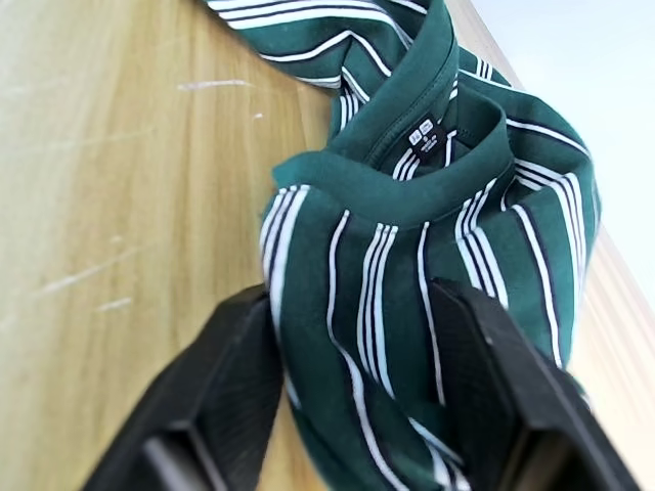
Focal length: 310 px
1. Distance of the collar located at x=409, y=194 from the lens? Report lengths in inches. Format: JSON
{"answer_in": 4.8}
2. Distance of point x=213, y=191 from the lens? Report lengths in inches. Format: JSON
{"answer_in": 4.4}
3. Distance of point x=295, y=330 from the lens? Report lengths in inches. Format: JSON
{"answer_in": 3.2}
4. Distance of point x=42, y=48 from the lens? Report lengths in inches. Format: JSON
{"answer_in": 4.1}
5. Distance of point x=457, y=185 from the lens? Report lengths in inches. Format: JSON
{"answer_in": 5.0}
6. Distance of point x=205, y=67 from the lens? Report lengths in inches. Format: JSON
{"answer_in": 5.4}
